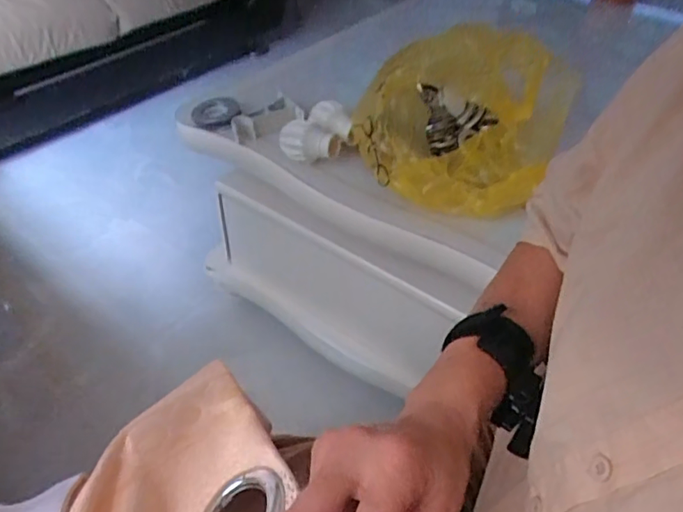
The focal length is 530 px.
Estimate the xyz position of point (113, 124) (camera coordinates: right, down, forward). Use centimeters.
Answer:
(-68.8, -39.8, 160.3)

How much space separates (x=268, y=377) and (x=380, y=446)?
80.6 cm

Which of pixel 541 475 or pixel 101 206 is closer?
pixel 541 475

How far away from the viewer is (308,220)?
82.5cm

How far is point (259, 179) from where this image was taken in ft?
2.790

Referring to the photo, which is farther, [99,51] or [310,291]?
[99,51]

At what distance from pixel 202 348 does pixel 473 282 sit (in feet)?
2.053

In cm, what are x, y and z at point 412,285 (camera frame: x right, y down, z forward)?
(10.2, 4.3, 76.3)

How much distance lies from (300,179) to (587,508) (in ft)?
1.926

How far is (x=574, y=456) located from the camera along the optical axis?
0.249m

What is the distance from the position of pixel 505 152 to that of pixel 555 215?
355 mm

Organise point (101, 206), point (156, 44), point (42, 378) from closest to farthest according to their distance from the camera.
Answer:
point (42, 378)
point (101, 206)
point (156, 44)

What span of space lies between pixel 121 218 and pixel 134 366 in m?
0.491

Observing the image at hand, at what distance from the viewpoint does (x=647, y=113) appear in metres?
0.282

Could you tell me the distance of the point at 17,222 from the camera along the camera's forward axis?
1370mm

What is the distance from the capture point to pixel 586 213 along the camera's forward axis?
0.323 m

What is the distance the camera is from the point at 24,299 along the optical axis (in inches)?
57.40

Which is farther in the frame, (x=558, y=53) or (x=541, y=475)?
(x=558, y=53)

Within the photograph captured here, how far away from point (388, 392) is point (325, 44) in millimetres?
764

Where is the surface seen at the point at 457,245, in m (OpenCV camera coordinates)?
(0.141, -0.012, 0.647)

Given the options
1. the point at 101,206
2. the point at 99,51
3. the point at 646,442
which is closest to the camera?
the point at 646,442

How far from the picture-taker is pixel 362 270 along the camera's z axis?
837 millimetres

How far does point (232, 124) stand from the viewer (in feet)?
2.550
